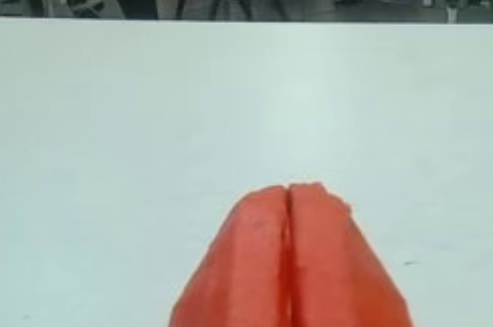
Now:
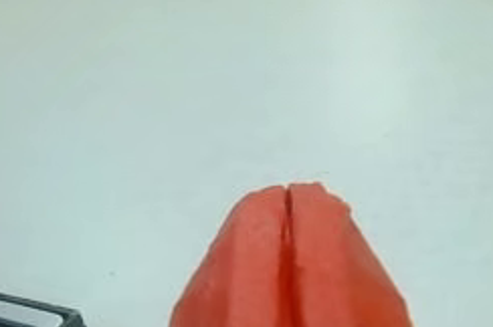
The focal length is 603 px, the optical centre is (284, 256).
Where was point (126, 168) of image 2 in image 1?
[47, 208]
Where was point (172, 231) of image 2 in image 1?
[90, 274]
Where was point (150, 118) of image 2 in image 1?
[75, 157]
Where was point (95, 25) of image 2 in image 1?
[25, 58]
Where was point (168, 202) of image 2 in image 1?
[88, 245]
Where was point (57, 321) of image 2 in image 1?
out of view
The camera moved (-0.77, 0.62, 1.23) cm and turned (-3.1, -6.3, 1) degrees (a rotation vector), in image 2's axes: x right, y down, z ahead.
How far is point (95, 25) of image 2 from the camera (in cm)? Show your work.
Same point in image 1: (25, 58)
Lens distortion: small
Without the rotation = (25, 58) rotated by (3.1, 6.3, -1) degrees = (93, 34)
Disparity in y = 34 - 25 = 9 px, too small to triangulate
Estimated depth ≈ 66.8 cm
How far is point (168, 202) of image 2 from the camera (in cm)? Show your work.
Same point in image 1: (88, 245)
Lens distortion: small
Without the rotation = (88, 245) rotated by (3.1, 6.3, -1) degrees = (158, 216)
Disparity in y = 216 - 202 = 14 px
Pixels from centre = 216 - 256 = -40 px
Depth = (focal length × move down - pixels from centre × move ahead) / disparity = (603 × 0.62 - (-40) × 1.23) / 14 = (373.86 - (-49.2)) / 14 = 423.06 / 14 = 30.2 cm
